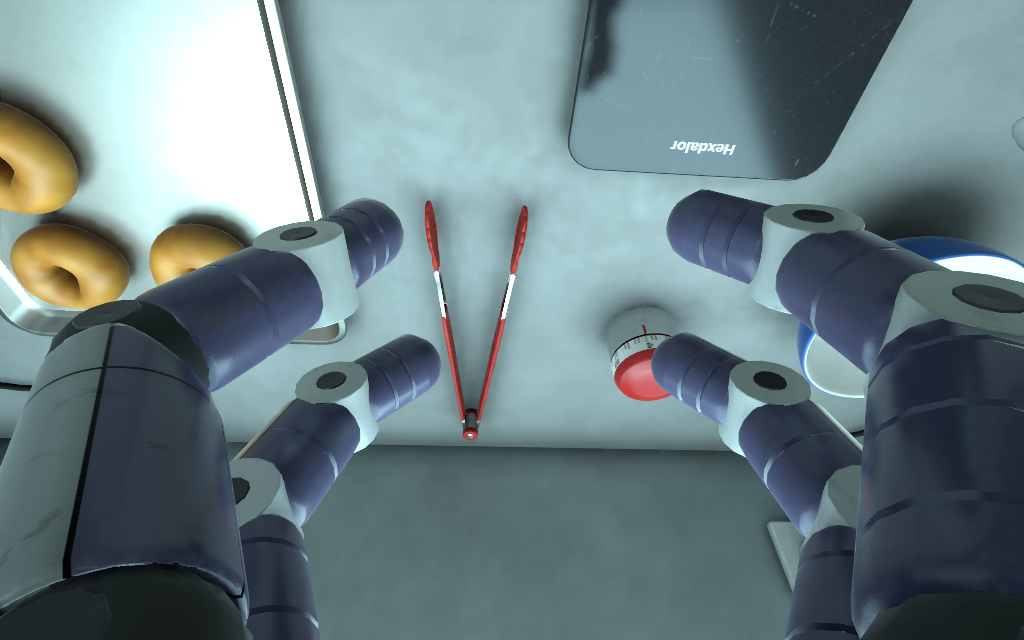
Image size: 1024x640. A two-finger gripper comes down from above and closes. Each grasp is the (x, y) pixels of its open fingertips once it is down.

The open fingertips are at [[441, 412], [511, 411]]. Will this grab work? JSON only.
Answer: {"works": false, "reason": "off_balance"}

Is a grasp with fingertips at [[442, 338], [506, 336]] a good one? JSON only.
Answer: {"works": true}

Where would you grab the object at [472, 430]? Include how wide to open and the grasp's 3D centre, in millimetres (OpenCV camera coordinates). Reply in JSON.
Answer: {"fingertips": [[438, 345], [508, 346]], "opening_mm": 63, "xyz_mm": [-35, 24, 459]}

